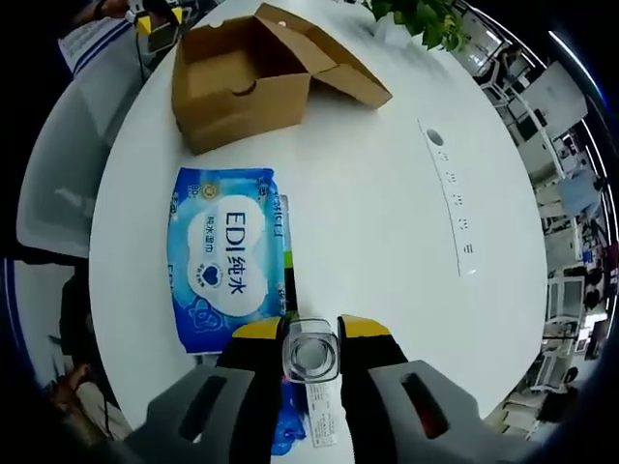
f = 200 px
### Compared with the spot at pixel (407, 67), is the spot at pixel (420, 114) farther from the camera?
no

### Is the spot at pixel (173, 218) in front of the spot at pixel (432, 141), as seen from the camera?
yes

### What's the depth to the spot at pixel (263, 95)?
Maybe 18.1 centimeters.

